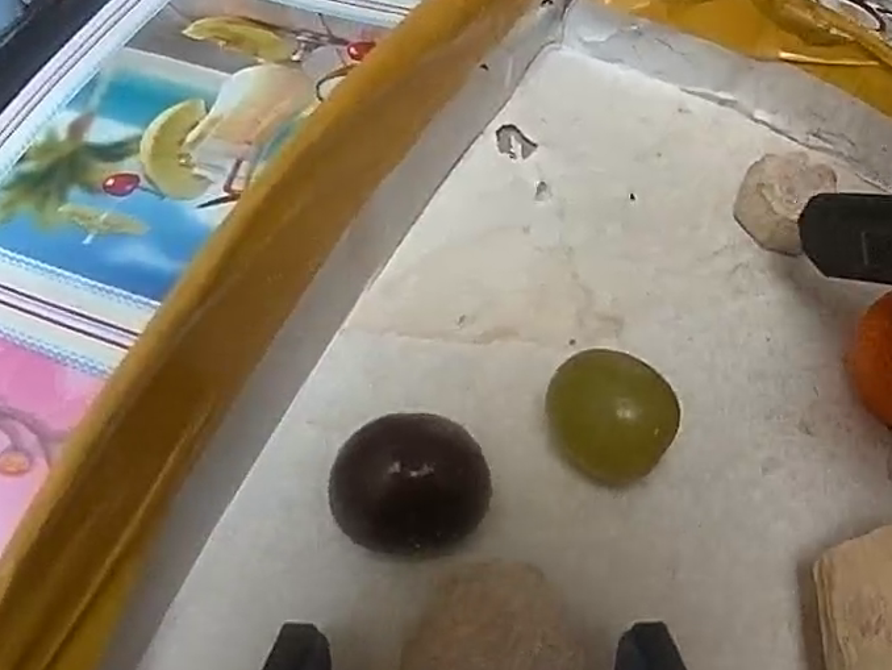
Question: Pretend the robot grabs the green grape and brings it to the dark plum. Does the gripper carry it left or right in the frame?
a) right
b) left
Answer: b

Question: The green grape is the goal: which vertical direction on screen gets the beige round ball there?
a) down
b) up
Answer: b

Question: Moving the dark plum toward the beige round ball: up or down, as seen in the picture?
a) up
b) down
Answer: b

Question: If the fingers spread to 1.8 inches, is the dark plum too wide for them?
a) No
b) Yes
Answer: a

